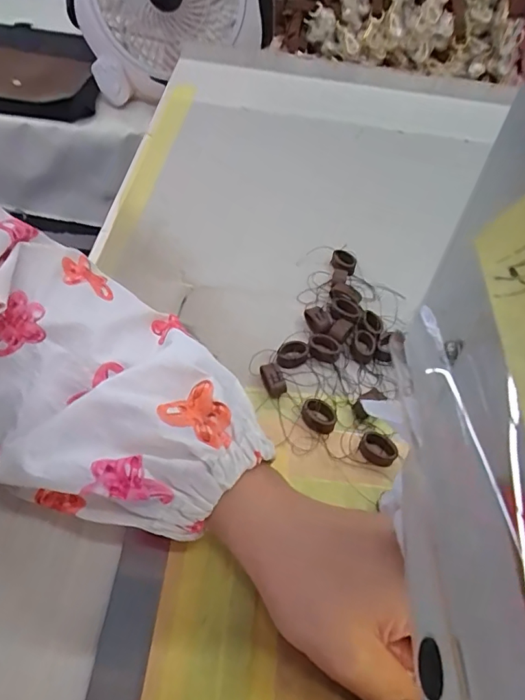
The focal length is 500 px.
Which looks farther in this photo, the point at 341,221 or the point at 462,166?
the point at 341,221

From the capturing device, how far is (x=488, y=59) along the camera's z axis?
81.6 cm

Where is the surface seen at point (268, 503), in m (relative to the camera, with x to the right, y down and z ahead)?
(0.003, 0.065, 0.210)

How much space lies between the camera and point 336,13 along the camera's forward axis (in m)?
0.80

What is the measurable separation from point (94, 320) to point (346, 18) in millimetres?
785

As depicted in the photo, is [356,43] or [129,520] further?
[356,43]

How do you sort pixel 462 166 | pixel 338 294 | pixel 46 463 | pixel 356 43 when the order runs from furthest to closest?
pixel 356 43
pixel 462 166
pixel 338 294
pixel 46 463

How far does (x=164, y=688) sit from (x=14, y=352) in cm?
15.8

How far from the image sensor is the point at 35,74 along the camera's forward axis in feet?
2.48

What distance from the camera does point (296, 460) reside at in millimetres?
277

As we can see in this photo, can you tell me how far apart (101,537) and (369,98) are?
1.951 feet

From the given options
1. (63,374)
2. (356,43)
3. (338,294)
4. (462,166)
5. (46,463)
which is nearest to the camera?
(46,463)

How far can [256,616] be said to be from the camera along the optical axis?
0.730 ft

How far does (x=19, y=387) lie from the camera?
226mm

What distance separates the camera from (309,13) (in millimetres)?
822

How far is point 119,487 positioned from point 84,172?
0.60m

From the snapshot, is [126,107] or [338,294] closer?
[338,294]

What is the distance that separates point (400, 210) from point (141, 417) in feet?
1.71

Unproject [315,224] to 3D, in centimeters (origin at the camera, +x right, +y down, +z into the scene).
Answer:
(7.8, -18.3, 72.8)

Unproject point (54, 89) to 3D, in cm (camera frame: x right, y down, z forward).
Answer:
(-31.3, -39.3, 75.1)

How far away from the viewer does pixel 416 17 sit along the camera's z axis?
803 millimetres

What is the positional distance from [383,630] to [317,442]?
4.20 inches

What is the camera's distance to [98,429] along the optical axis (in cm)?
20.3
